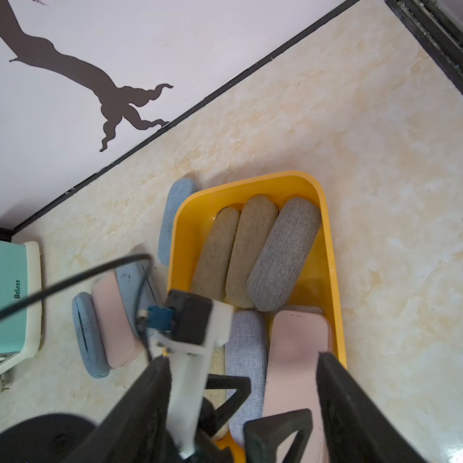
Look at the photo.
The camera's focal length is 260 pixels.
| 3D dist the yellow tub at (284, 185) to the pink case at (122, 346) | 388 millimetres |
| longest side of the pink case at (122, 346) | 171 millimetres |
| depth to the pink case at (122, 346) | 466 millimetres |
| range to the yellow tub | 396 millimetres |
